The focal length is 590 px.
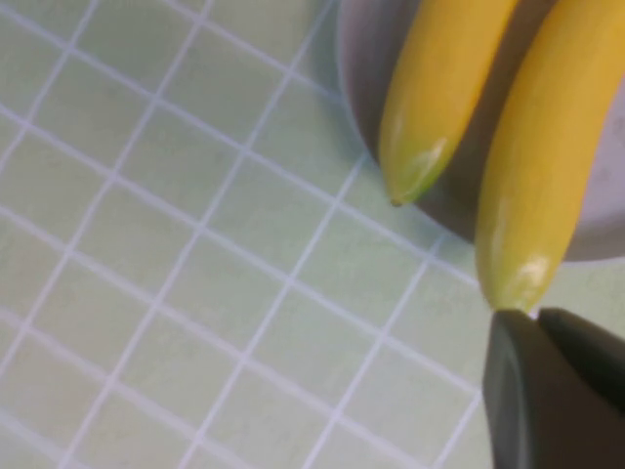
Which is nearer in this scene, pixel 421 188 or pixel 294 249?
pixel 421 188

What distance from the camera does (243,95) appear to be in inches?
10.56

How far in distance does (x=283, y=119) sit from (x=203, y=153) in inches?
1.57

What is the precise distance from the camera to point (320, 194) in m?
0.269

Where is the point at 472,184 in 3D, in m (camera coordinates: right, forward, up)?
(0.076, 0.266, 0.026)

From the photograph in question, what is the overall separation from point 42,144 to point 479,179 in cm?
20.1

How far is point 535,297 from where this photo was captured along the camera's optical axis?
0.731 feet

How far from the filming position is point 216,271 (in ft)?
0.895

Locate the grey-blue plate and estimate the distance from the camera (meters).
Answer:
(360, 50), 0.257 meters

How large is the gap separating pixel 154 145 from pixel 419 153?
12.2 cm

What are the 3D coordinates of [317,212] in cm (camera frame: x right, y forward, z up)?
(0.6, 27.0, 1.3)

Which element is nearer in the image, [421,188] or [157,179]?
[421,188]

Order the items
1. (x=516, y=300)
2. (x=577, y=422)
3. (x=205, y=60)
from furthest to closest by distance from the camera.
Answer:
(x=205, y=60), (x=516, y=300), (x=577, y=422)

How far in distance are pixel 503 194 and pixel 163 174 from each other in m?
0.149

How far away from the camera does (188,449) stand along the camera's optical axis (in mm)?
276

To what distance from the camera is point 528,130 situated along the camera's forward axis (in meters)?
0.223

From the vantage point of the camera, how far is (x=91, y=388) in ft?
0.911

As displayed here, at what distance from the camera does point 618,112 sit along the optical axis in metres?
0.272
